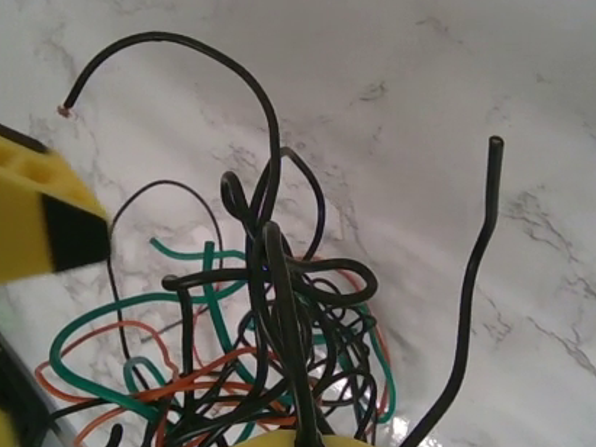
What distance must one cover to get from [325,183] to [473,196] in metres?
0.07

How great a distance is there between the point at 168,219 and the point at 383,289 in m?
0.14

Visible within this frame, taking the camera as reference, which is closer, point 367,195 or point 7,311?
point 367,195

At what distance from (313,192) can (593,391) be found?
145 millimetres

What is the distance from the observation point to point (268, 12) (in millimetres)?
302

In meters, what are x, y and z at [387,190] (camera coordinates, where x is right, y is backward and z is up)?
(0.040, -0.254, 0.014)

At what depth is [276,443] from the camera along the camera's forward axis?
8.4 centimetres

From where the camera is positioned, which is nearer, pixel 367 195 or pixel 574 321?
pixel 574 321

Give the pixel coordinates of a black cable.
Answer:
(282, 299)

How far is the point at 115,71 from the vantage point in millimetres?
374

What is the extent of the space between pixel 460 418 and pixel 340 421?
0.185ft

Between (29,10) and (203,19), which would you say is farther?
(29,10)

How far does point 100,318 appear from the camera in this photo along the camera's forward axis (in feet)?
1.19

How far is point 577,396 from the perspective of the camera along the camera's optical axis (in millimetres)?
202

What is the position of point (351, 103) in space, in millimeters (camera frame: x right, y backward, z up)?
(25, -269, 56)

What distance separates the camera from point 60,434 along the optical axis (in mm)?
383

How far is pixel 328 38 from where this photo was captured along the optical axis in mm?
279

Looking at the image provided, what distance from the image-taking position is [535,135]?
0.719 ft
